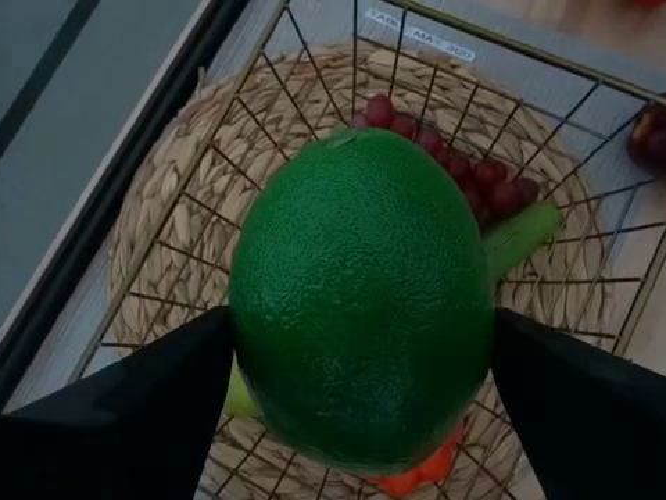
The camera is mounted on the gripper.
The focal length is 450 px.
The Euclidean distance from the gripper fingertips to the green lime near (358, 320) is 2.4 cm.
